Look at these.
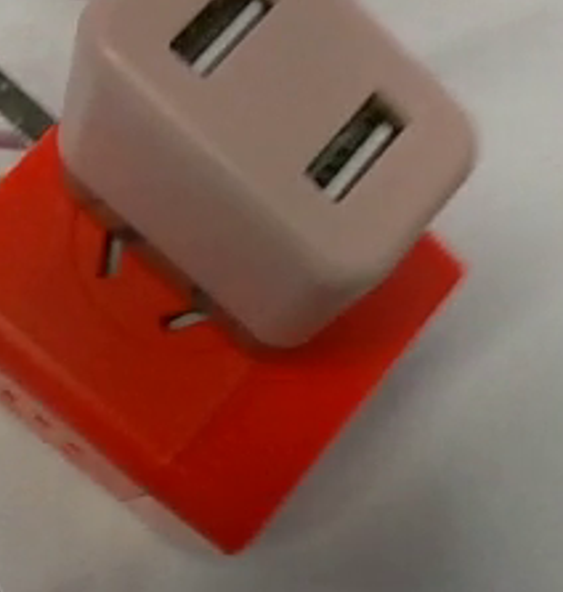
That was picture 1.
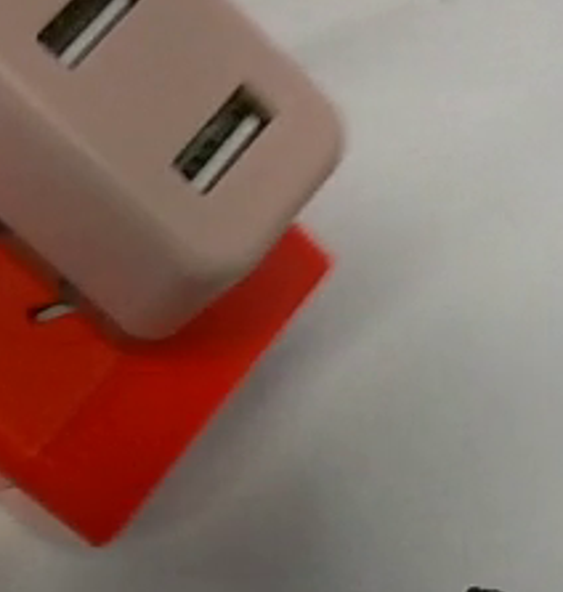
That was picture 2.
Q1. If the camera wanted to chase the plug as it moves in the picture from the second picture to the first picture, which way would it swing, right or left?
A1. Right

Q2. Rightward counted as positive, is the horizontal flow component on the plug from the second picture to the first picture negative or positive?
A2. Positive

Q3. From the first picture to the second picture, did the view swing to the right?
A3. Yes

